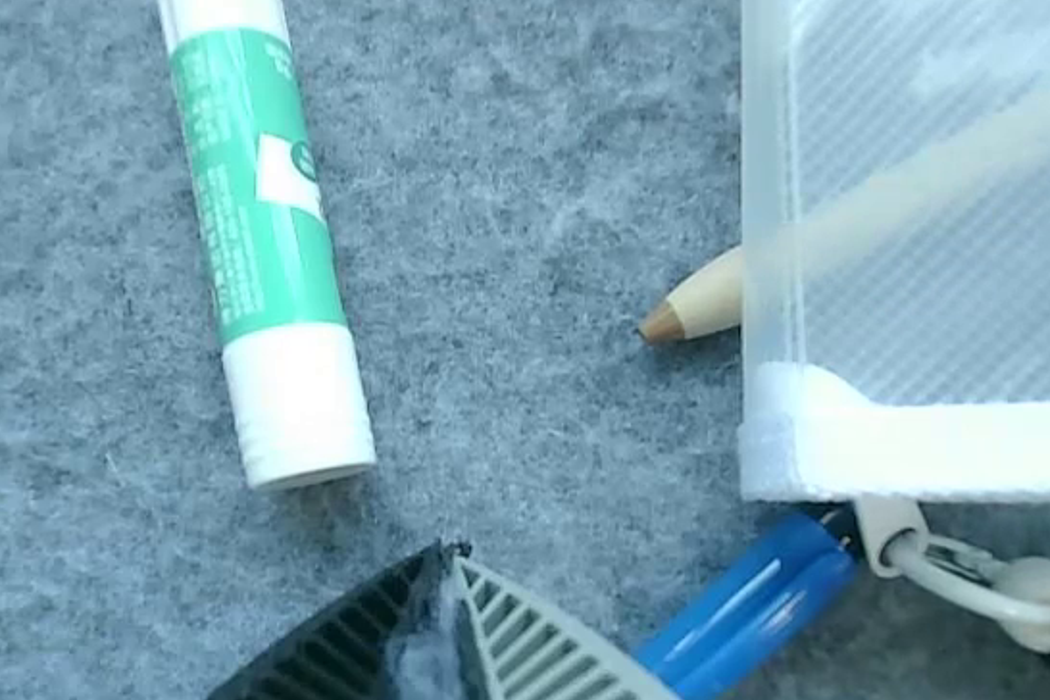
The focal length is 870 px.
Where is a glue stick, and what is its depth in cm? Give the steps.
Position in the image: (287, 343)
Edges: (203, 238), (321, 213)
Apparent span = √((321 - 203)² + (238 - 213)²) = 121 px
Actual span ≈ 1.8 cm
Depth = focal length × actual span / apparent span = 870 × 1.8 / 121 = 12.9 cm
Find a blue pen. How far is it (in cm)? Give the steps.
Position in the image: (791, 574)
Edges: (729, 568), (791, 636)
Apparent span = √((791 - 729)² + (636 - 568)²) = 92 px
Actual span ≈ 1.3 cm
Depth = focal length × actual span / apparent span = 870 × 1.3 / 92 = 12.3 cm
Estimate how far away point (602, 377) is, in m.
0.138
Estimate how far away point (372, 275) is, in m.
0.145
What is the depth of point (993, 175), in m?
0.131
